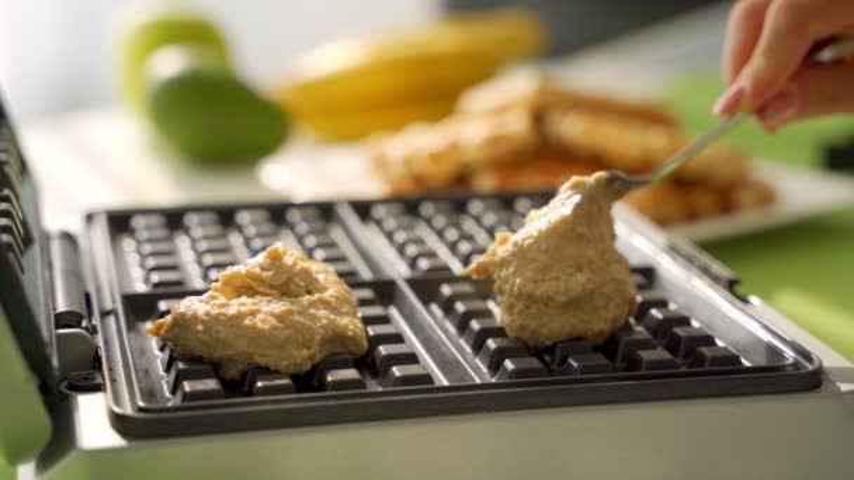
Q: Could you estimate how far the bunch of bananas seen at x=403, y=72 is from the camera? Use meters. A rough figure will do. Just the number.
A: 1.24
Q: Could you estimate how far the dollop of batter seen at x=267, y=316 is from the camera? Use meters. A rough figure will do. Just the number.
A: 0.72
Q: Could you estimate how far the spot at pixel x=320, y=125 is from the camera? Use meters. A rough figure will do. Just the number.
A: 1.22
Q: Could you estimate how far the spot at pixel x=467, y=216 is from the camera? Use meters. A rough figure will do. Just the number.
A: 0.89
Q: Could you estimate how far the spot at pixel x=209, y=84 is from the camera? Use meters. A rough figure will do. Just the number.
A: 1.13
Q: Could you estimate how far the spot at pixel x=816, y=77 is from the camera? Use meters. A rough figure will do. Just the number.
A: 0.81
